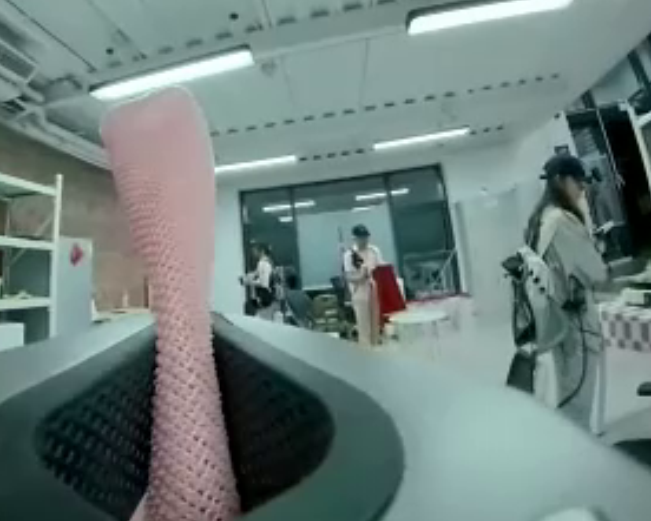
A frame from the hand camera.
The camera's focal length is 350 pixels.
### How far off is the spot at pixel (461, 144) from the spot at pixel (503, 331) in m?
roughly 2.64 m

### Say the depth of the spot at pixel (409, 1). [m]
roughly 2.10 m

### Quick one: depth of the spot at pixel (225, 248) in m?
roughly 5.87 m

